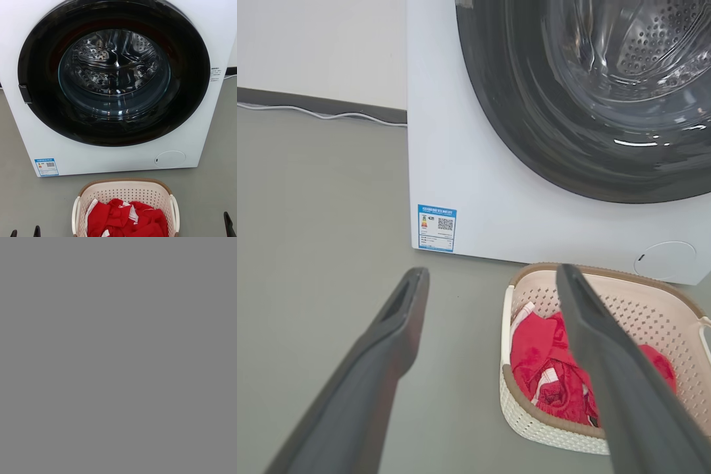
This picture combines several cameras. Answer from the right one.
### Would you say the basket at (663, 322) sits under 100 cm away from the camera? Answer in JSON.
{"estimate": true}

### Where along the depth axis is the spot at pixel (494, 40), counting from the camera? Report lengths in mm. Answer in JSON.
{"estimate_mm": 388}

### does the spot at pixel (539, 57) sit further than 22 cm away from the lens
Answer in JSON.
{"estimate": true}

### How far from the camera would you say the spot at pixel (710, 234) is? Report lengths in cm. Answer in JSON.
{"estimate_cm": 56.3}

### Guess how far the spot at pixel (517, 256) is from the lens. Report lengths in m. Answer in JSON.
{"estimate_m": 0.646}

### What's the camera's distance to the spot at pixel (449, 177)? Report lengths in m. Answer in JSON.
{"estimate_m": 0.550}

